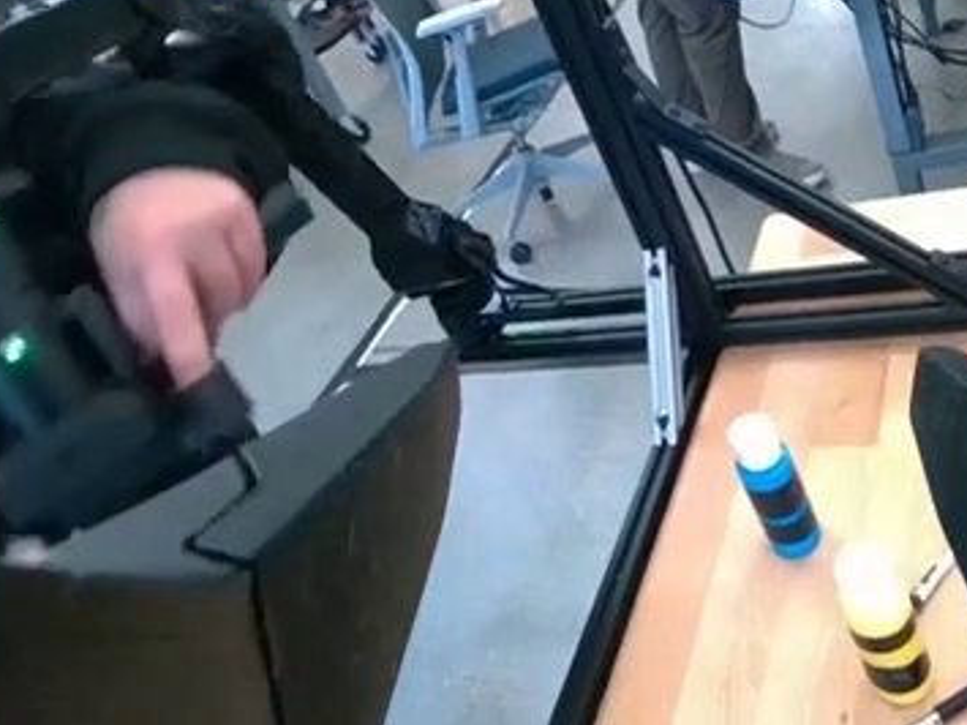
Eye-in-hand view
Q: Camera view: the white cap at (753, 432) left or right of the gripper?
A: That's right.
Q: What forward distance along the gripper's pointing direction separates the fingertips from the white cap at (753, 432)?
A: 0.354 meters more.
